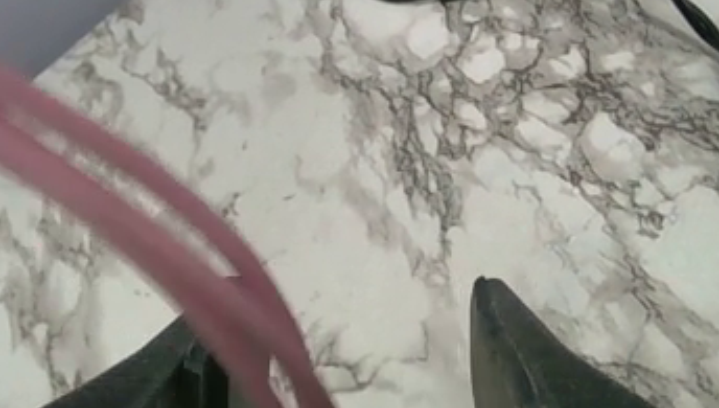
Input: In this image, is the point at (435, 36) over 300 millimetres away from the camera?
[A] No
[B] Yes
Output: B
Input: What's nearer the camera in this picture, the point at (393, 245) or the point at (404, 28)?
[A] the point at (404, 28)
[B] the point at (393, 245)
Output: B
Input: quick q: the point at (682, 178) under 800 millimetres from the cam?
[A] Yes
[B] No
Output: A
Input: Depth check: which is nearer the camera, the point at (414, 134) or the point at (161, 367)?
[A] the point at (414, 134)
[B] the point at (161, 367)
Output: B
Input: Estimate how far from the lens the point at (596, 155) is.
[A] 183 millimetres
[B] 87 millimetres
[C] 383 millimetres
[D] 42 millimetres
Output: C
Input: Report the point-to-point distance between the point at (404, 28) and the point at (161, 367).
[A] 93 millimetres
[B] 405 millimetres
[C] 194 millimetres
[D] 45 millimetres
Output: B
